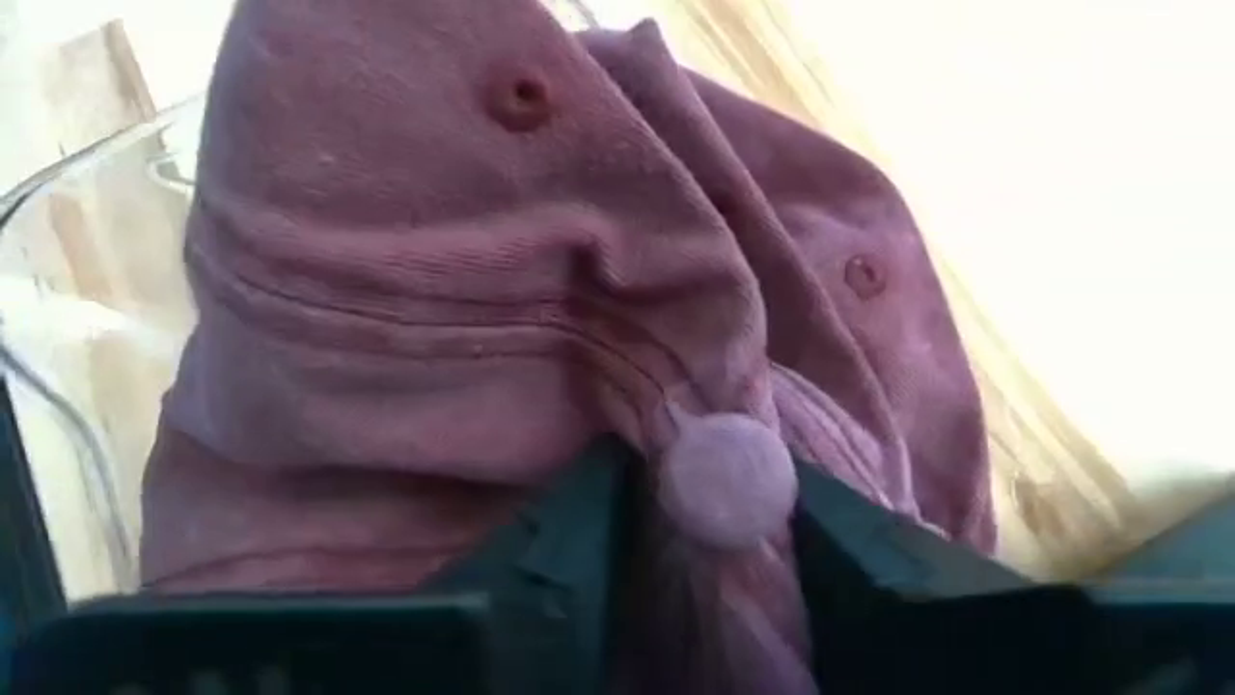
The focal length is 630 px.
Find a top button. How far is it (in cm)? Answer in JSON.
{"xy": [724, 479], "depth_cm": 7.6}
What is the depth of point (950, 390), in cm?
12.7
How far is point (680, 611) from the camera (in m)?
0.080
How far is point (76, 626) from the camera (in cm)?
3.4
